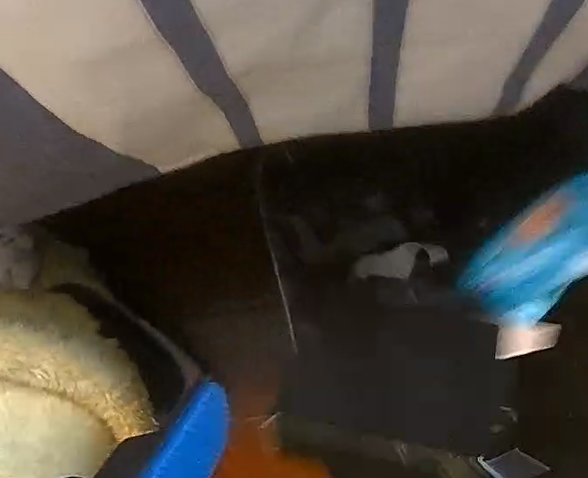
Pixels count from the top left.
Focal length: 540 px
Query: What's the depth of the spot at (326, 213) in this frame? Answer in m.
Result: Roughly 0.229 m.
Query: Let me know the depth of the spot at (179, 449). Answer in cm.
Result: Roughly 9.7 cm.
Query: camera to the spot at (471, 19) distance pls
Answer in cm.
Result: Roughly 14.1 cm.
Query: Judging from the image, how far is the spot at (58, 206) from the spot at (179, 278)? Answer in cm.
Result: Roughly 22.3 cm.
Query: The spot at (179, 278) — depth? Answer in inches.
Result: Roughly 17.5 in.
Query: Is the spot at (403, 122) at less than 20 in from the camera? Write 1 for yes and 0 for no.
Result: 1
